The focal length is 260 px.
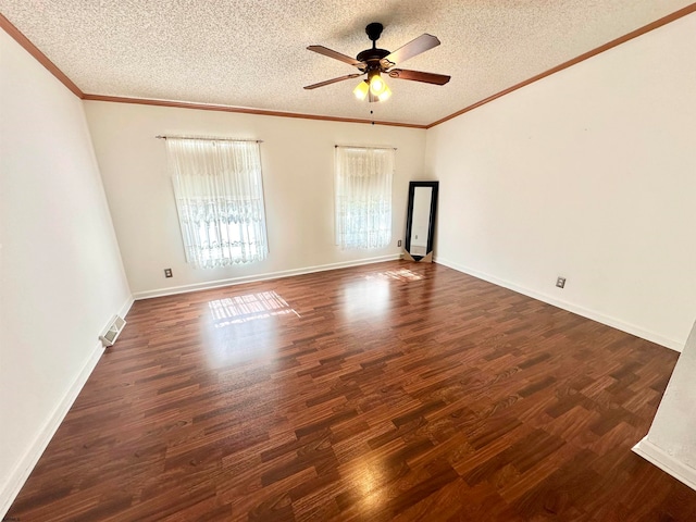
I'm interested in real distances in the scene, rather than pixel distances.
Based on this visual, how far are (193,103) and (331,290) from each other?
9.14 ft

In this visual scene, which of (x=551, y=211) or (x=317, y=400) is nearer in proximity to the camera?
(x=317, y=400)

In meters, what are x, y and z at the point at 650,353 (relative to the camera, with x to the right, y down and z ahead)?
(2.44, 0.75, 2.13)

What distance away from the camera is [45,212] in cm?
179

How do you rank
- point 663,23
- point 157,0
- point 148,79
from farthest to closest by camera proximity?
point 148,79 > point 663,23 > point 157,0

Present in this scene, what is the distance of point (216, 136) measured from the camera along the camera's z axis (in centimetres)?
330

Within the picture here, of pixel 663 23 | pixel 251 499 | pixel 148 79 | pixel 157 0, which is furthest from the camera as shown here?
pixel 148 79

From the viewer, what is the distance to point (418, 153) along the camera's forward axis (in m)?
4.63

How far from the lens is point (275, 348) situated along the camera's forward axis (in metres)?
2.28

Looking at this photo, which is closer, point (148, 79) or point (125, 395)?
point (125, 395)

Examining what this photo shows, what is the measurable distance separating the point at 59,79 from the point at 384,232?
13.4 ft

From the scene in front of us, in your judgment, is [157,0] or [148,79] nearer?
[157,0]

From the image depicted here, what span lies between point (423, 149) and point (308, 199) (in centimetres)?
229

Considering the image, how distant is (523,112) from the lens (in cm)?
305

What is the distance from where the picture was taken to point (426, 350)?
7.27 feet

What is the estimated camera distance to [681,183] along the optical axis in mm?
2035

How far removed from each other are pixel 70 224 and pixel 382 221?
12.4 ft

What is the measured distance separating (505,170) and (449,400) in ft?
9.71

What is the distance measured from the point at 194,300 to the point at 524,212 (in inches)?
165

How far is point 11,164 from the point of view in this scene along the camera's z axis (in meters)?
1.54

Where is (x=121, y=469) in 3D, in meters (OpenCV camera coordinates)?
(-1.13, 1.03, 1.31)

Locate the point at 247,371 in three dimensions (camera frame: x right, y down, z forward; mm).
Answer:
(-763, 837, 2004)

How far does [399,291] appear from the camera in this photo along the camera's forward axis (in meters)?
3.44
